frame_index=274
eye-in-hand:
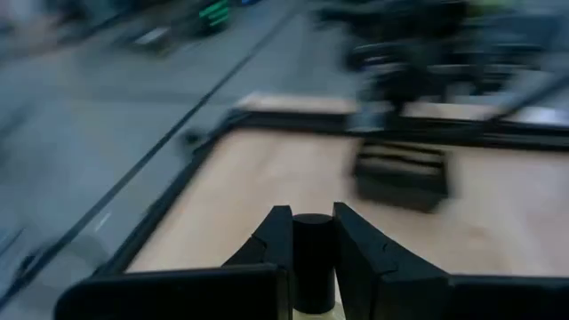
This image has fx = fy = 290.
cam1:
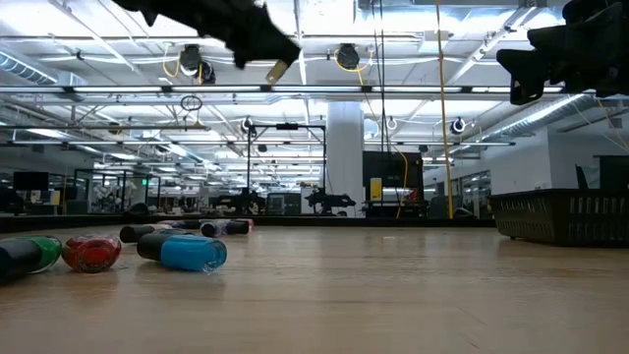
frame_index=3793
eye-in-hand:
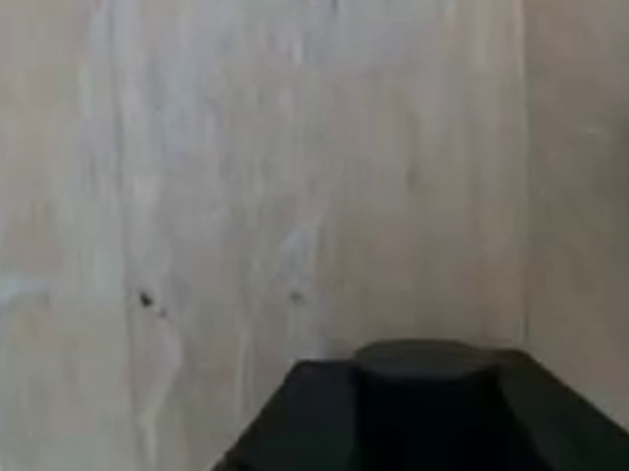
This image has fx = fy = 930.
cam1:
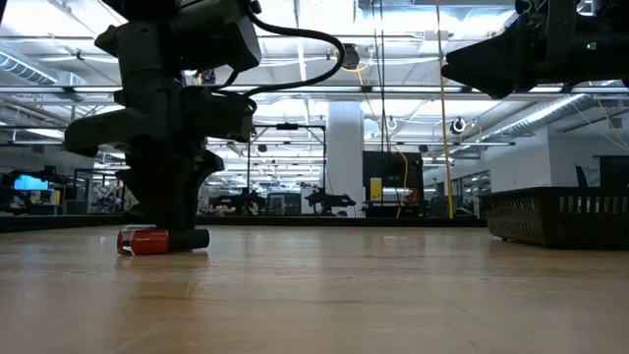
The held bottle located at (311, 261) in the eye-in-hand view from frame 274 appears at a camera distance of 0.1 metres.
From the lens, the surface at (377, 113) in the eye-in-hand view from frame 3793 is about 0.1 metres away.
